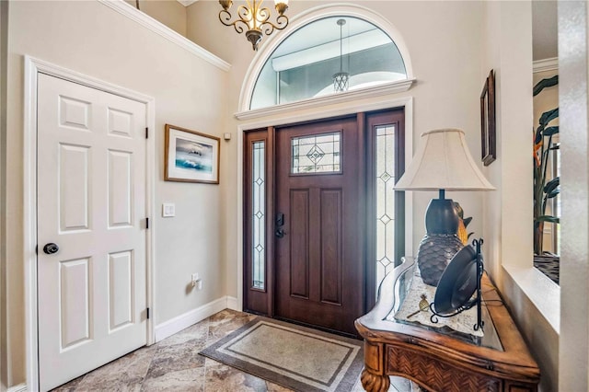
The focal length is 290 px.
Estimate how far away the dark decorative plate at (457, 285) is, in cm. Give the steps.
Endpoints: (472, 245), (441, 316)
Real size ≈ 26.8 cm
Apparent size = √((472 - 441)² + (316 - 245)²) = 77 px
Depth = focal length × real size / apparent size = 290 × 26.8 / 77 = 100.9 cm
